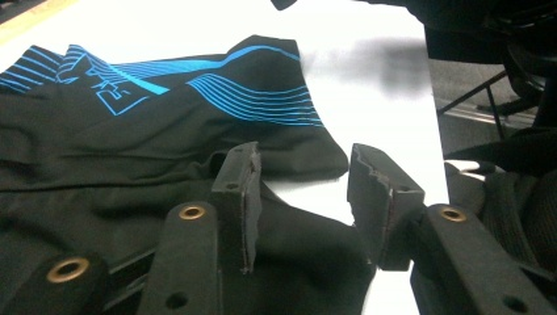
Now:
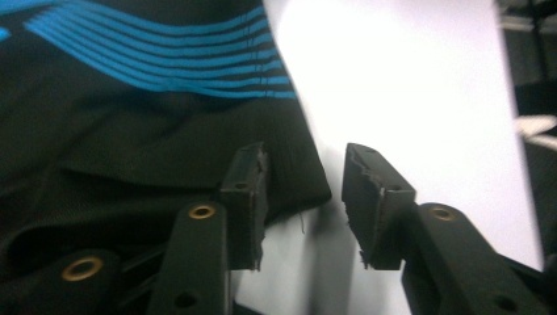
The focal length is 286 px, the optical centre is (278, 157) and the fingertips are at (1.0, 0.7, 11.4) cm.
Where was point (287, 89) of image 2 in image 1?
[321, 124]
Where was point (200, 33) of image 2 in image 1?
[270, 94]
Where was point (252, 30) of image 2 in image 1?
[300, 95]
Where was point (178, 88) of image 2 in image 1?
[261, 119]
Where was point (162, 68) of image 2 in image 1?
[251, 110]
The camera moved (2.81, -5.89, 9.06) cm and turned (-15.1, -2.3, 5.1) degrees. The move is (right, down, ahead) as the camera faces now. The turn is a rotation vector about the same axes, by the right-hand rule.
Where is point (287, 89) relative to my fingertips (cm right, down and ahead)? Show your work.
Same point in image 1: (321, 124)
Lens distortion: small
With the camera's turn undone = (321, 124) rotated by (15.1, 2.3, -5.1) degrees = (329, 38)
Parallax in y = 38 - 89 = -51 px
Pixels from centre = 38 - 157 = -119 px
Depth = (focal length * move down - pixels from centre * move ahead) / parallax = (286 * (-5.89) - (-119) * 9.06) / (-51) = (-1684.54 - (-1078.14)) / (-51) = -606.4 / (-51) = 11.9 cm
Right of the camera = (x - centre x) * depth / focal length = (287 - 278) * 11.9 / 286 = 0.4 cm
Down from the camera = (y - centre y) * depth / focal length = (89 - 157) * 11.9 / 286 = -2.8 cm
From the fingertips = (right, down, depth) - fingertips = (0.4, -2.8, 11.9) - (1.0, 0.7, 11.4) = (-0.6, -3.5, 0.5) cm
Would closing now pinch that exact spot? no
